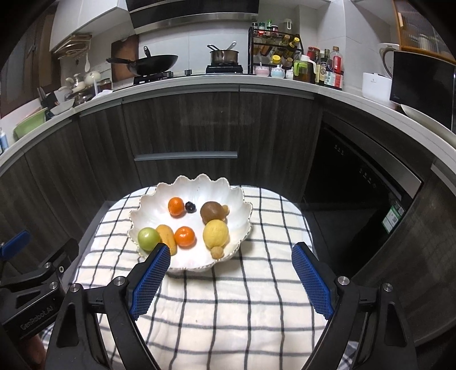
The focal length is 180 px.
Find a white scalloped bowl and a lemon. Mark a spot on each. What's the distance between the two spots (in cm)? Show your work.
White scalloped bowl: pixel (200, 190), depth: about 49.4 cm
Lemon: pixel (216, 235), depth: about 34.7 cm
Gap across the image: about 11.1 cm
Depth gap = 49.4 - 34.7 = 14.7 cm
Distance = sqrt(gap across the image^2 + depth gap^2) = sqrt(11.1^2 + 14.7^2) = 18.4 cm
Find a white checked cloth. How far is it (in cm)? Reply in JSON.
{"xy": [246, 314], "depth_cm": 26.6}
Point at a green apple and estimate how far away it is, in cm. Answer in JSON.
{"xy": [148, 235], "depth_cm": 31.2}
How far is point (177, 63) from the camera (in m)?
1.007
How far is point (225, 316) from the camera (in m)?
0.263
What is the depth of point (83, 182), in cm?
83.5
